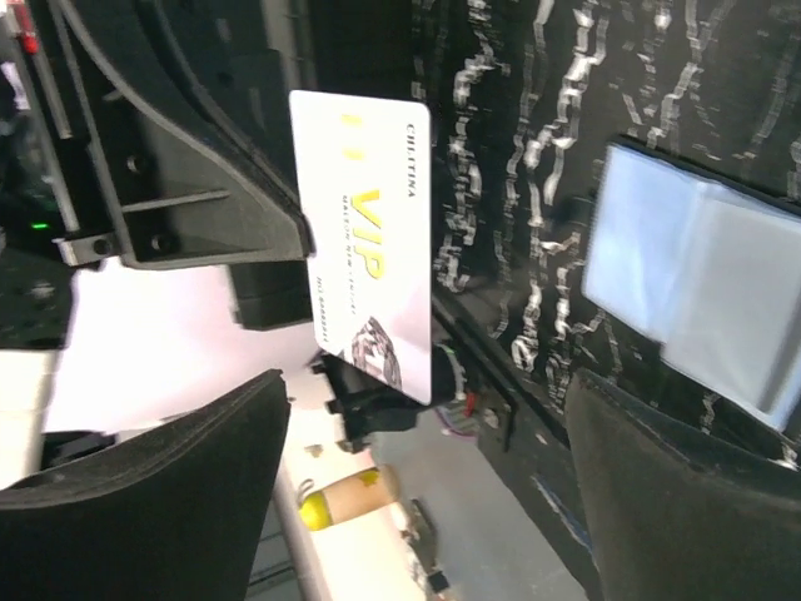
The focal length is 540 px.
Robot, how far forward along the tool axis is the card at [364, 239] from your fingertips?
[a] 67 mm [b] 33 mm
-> b
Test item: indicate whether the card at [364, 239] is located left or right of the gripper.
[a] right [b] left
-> b
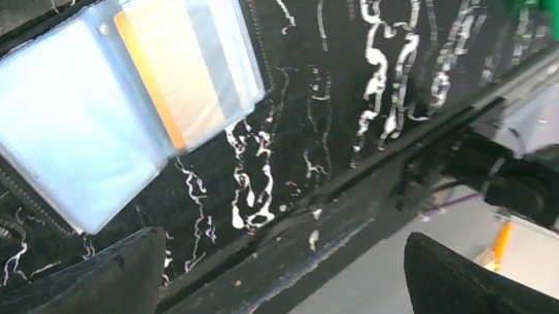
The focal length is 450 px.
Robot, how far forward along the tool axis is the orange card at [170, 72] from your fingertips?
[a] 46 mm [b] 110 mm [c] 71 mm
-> b
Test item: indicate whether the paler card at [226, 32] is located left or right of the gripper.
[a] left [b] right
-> a
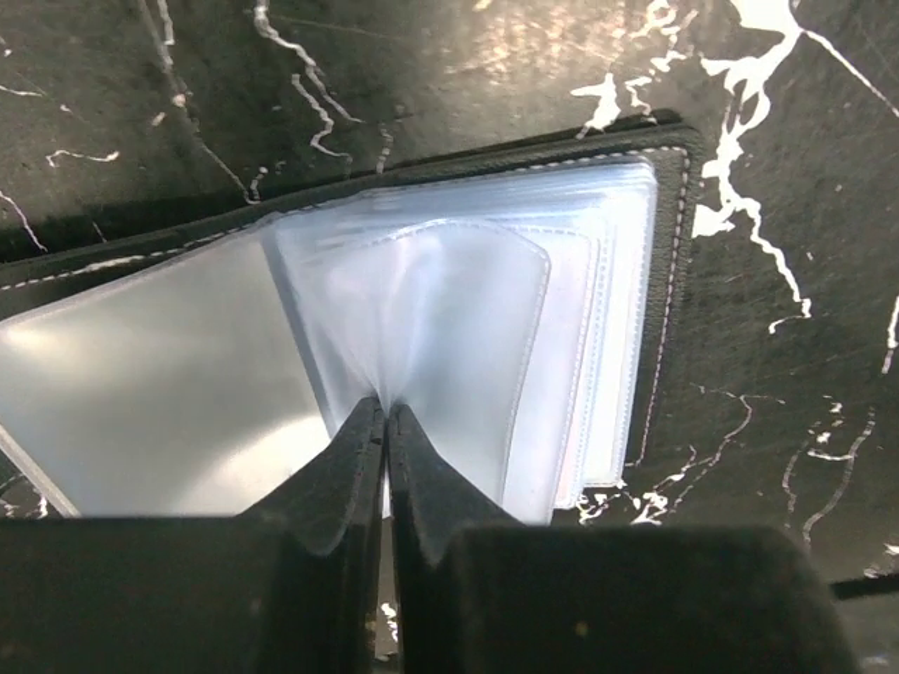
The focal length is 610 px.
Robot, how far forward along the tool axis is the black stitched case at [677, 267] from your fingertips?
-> 19 mm
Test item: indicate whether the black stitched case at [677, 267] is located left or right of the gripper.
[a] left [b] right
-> b
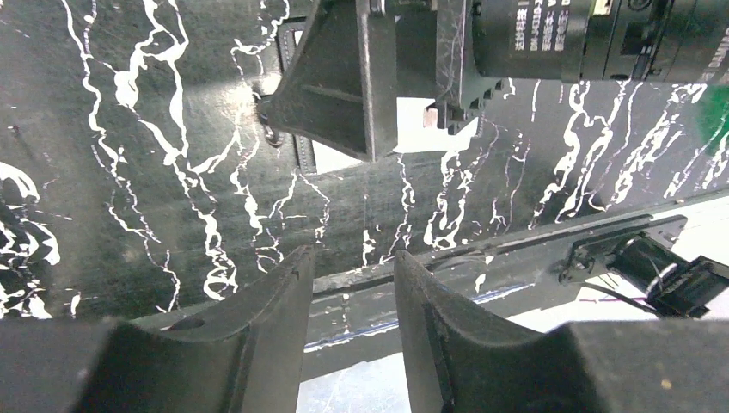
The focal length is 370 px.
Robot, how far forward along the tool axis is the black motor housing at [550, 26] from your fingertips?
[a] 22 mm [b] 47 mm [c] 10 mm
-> b
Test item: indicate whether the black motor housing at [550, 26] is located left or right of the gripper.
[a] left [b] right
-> b
